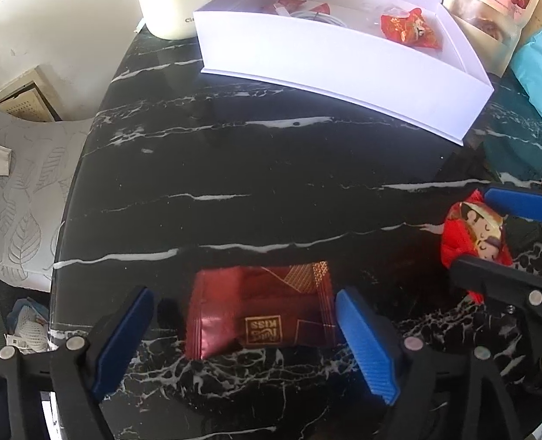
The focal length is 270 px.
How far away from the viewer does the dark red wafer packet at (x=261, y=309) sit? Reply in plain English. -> I'd estimate 4.1 inches.
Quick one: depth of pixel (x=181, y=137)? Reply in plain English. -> Depth: 6.3 inches.
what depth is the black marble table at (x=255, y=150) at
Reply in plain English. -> 6.1 inches or so.
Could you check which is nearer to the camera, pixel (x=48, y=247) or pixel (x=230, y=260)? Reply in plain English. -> I'd say pixel (x=230, y=260).
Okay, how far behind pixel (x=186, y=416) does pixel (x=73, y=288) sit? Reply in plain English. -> The gap is 0.9 inches.
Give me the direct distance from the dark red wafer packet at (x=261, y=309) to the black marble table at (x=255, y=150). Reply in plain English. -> Estimated: 3.6 inches.
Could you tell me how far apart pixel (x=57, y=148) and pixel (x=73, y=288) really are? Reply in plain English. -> It comes to 24.1 inches.
